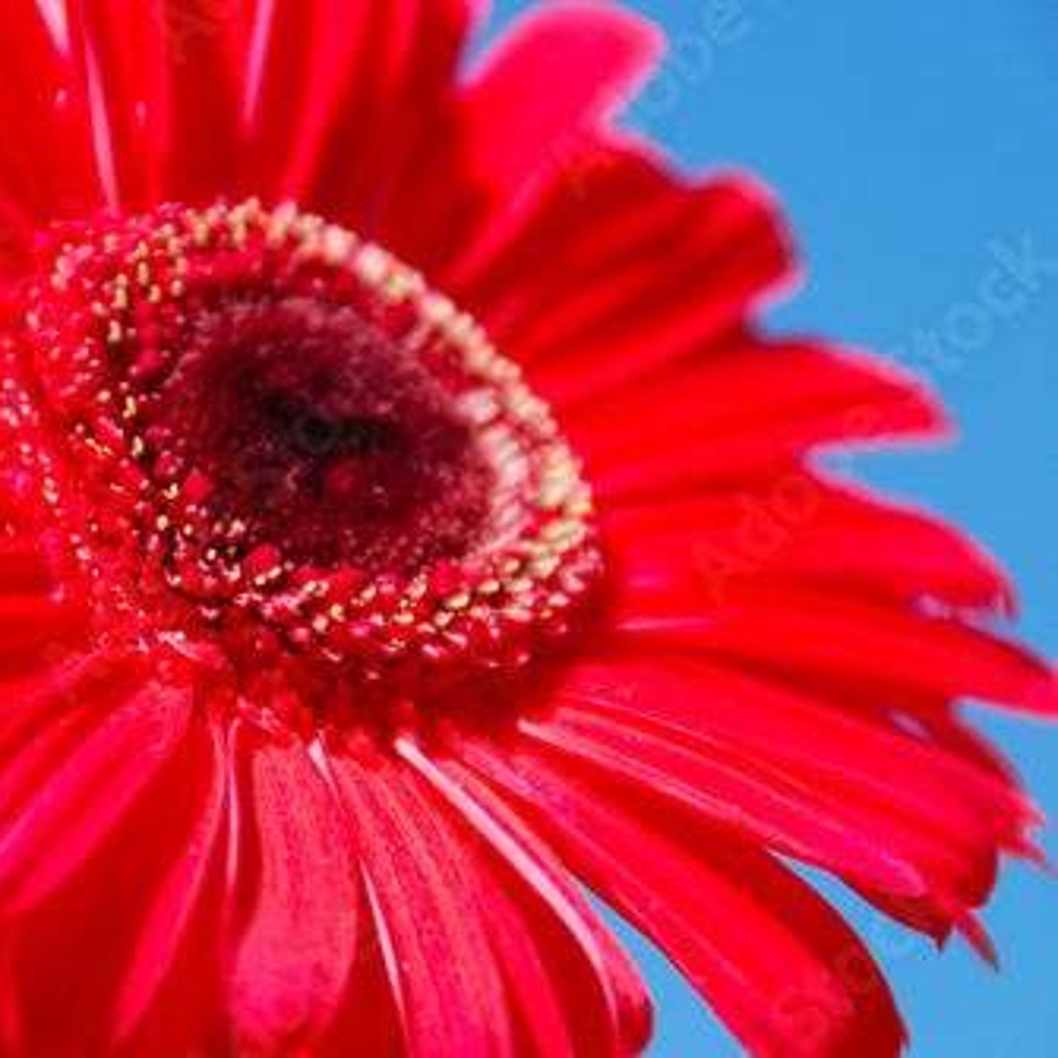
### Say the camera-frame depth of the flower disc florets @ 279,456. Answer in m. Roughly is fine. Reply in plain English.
From where the picture was taken, the flower disc florets @ 279,456 is about 0.14 m away.

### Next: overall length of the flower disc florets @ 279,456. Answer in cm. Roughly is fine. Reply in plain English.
The longest measurement of the flower disc florets @ 279,456 is around 4 cm.

